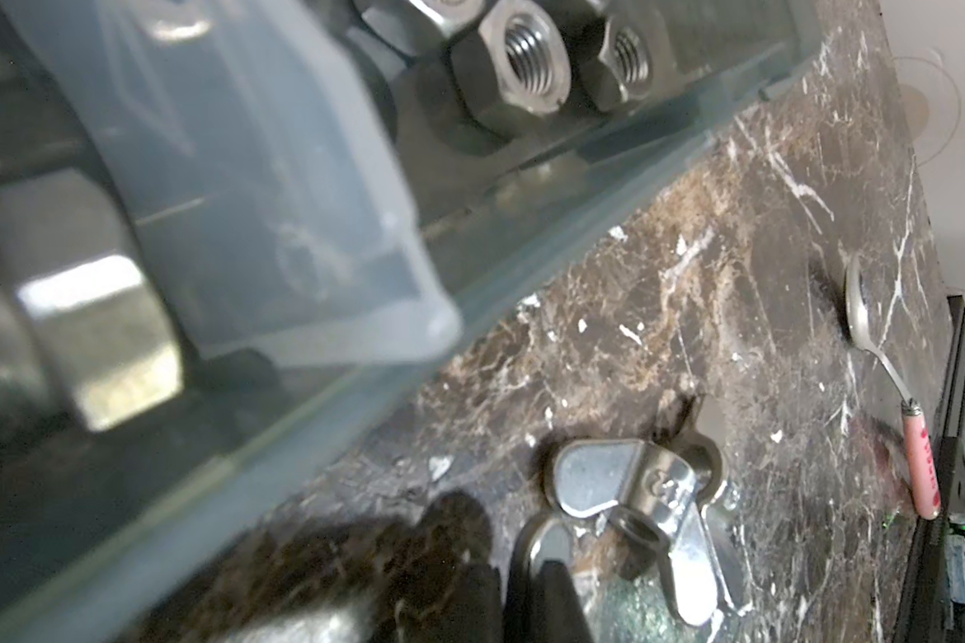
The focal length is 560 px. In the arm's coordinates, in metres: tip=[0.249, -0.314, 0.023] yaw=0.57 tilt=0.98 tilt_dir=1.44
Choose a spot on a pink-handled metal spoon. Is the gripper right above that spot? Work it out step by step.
Pink-handled metal spoon: at (919, 450)
Going straight down, the gripper lands at: (456, 582)
Error right in the picture ≈ 0.313 m
Error up in the picture ≈ 0.010 m
Picture right, in the arm's axes = (cos(yaw), sin(yaw)) = (cos(0.57), sin(0.57)) = (0.842, 0.540)
Picture up, in the arm's axes = (-sin(yaw), cos(yaw)) = (-0.540, 0.842)
Move = error right × picture right + error up × picture up = 0.313 × (0.842, 0.540) + 0.010 × (-0.540, 0.842) = (0.258, 0.177) m
Goal = tip + move = (0.249, -0.314) + (0.258, 0.177) = (0.507, -0.137) m
Length of the move = √(0.258² + 0.177²) = 0.313 m
Lined up (within 0.02 m)? 0.313 ≥ 0.02, so no
